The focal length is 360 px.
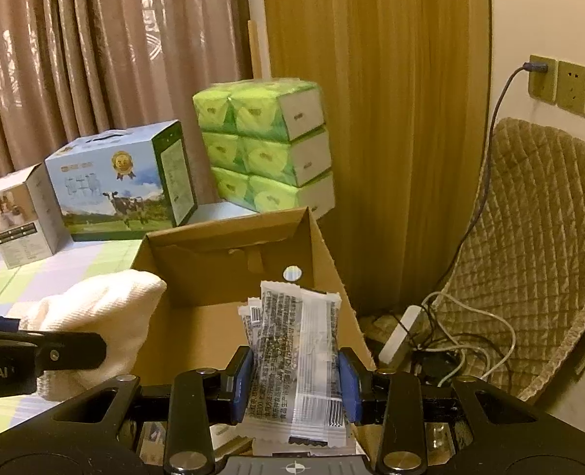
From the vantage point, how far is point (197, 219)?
29.44 inches

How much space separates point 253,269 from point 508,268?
1.730 feet

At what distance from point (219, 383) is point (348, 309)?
20.9 cm

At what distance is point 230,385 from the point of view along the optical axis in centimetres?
9.6

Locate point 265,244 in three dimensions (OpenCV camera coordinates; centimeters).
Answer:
(-3.5, 0.8, 47.1)

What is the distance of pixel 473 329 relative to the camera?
2.503ft

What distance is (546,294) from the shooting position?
54.0 centimetres

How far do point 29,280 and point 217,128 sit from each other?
50.2 centimetres

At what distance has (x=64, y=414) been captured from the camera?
0.208 feet

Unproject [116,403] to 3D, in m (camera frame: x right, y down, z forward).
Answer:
(-0.040, 0.037, 0.070)

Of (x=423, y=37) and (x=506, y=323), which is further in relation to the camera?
(x=423, y=37)

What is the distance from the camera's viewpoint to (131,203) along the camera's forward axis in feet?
2.158

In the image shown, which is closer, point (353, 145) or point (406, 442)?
point (406, 442)

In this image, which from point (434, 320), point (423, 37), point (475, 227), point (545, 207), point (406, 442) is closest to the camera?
point (406, 442)

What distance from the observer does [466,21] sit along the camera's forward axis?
0.648 m

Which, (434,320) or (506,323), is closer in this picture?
(506,323)

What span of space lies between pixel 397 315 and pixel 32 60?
1803 mm

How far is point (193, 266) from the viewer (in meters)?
0.471

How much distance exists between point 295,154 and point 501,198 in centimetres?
44.8

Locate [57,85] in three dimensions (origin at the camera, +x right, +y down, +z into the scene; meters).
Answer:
(-1.020, -0.691, 1.260)

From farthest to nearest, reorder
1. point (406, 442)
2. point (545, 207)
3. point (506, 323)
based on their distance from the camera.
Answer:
point (506, 323) → point (545, 207) → point (406, 442)

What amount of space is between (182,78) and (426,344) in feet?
4.429

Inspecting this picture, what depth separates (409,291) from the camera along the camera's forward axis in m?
1.009
